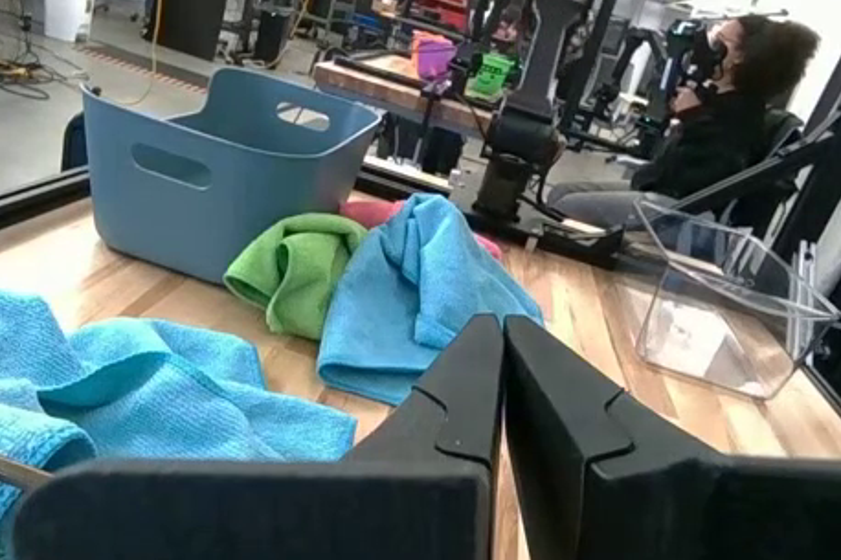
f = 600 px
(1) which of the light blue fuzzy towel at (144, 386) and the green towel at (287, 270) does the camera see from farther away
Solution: the green towel
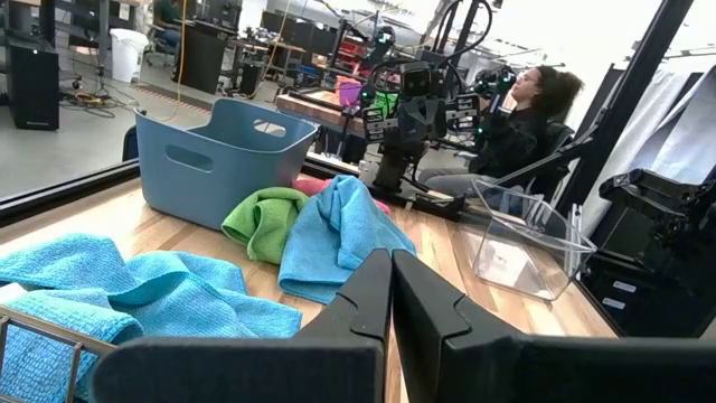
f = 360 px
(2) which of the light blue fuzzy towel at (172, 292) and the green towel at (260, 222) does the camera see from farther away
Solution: the green towel
